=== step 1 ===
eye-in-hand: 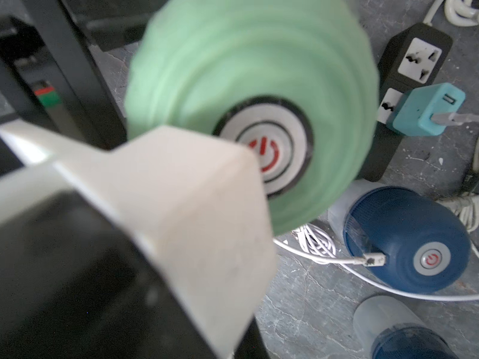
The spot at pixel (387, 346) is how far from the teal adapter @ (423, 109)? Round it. 26 cm
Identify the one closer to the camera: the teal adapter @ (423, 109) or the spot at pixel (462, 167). the teal adapter @ (423, 109)
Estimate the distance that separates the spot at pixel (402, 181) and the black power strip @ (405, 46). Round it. 15 cm
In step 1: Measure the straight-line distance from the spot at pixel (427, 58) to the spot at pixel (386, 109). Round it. 6 cm
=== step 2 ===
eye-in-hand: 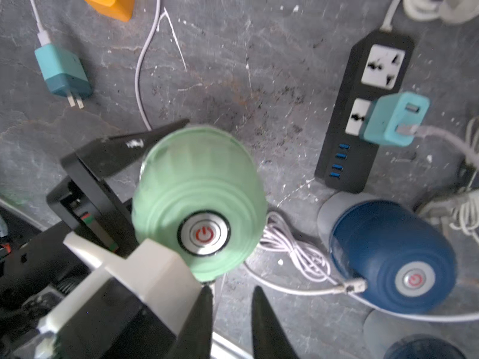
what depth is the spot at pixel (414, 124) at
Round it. 18 cm
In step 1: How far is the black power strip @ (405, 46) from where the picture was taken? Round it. 22 cm
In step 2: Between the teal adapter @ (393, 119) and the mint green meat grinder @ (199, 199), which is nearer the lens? the mint green meat grinder
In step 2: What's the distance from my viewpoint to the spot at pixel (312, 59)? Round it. 24 cm
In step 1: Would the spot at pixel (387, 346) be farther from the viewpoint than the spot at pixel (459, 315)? no
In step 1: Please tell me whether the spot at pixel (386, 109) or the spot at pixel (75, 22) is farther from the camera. the spot at pixel (386, 109)
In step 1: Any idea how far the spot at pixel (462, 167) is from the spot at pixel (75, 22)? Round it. 41 cm
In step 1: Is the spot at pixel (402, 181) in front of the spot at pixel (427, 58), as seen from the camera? no
